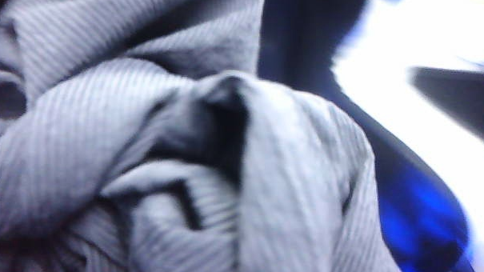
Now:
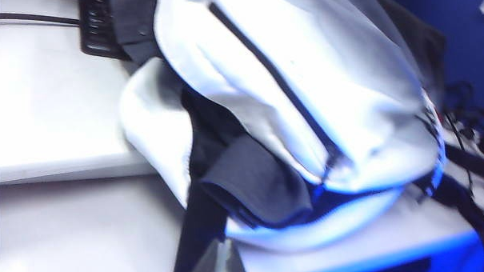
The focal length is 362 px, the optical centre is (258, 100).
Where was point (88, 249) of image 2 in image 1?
out of view
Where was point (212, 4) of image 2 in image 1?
out of view
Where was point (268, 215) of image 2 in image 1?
out of view
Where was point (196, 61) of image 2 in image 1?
out of view
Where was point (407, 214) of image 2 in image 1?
out of view
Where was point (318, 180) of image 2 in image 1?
out of view
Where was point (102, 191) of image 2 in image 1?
out of view
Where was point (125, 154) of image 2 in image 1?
out of view
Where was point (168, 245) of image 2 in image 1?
out of view
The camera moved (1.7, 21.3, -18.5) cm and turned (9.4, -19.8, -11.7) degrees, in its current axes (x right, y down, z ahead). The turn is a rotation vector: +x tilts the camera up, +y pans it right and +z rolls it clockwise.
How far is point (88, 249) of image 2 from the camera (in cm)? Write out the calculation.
Match in image 1: out of view, so can't triangulate
Depth by eye ≈ 31.1 cm
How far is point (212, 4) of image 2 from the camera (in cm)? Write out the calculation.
Match in image 1: out of view, so can't triangulate
Depth by eye ≈ 33.5 cm
